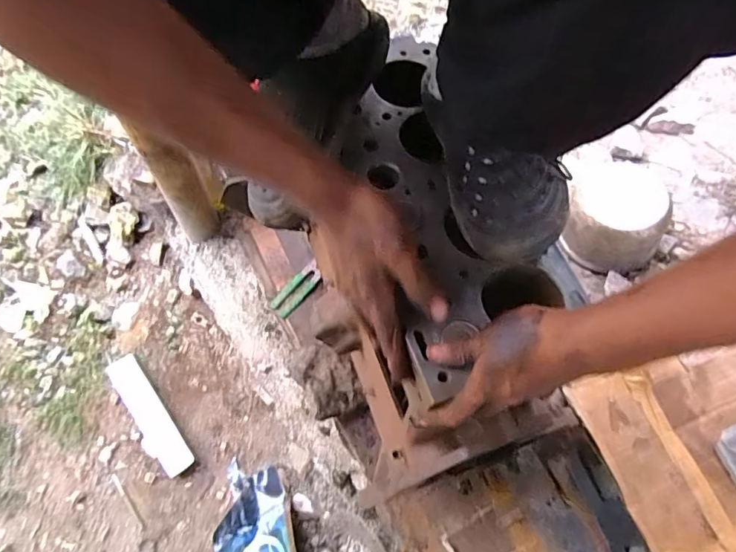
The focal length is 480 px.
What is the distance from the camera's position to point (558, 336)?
329mm

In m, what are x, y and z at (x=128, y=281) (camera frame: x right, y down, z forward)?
(-0.714, 0.020, 1.495)

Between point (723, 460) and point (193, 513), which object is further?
point (193, 513)

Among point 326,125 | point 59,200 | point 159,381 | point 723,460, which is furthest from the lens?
point 59,200

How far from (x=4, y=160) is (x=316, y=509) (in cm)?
151.8

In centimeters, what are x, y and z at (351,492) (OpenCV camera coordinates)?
(-3.4, 46.0, 99.6)

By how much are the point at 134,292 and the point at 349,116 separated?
1187mm

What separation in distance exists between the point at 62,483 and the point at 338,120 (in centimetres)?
130.9

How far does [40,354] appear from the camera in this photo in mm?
1432

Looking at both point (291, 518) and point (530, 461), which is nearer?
point (530, 461)

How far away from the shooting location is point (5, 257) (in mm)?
1551

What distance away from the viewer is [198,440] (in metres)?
1.319

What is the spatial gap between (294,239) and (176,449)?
2.284ft

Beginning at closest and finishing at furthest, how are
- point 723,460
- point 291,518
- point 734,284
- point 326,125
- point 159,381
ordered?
1. point 734,284
2. point 326,125
3. point 723,460
4. point 291,518
5. point 159,381

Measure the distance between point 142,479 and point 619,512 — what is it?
3.780 ft

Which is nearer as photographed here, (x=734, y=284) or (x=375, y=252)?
(x=734, y=284)

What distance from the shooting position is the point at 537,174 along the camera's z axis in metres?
0.457

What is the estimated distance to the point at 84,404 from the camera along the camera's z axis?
136.5cm

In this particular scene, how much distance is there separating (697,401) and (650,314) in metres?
0.753

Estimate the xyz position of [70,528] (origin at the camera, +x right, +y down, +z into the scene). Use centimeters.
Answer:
(-76.3, 65.1, 123.7)

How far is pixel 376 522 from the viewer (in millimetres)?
1042

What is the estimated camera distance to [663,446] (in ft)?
2.569

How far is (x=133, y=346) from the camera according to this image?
1396 millimetres
